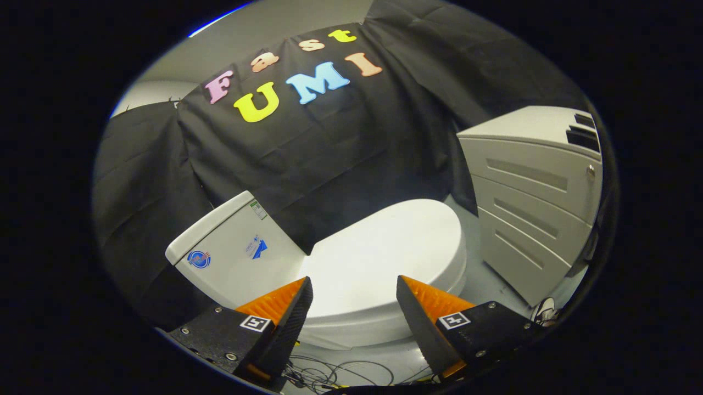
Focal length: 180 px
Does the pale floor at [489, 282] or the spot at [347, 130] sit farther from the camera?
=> the spot at [347, 130]
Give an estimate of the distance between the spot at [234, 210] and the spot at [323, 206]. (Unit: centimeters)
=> 78.6 centimeters
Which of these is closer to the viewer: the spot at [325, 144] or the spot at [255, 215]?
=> the spot at [255, 215]
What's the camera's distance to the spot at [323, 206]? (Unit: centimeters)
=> 119.4 centimeters
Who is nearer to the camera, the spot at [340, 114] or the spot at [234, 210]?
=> the spot at [234, 210]
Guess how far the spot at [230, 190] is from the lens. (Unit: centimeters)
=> 102.7 centimeters
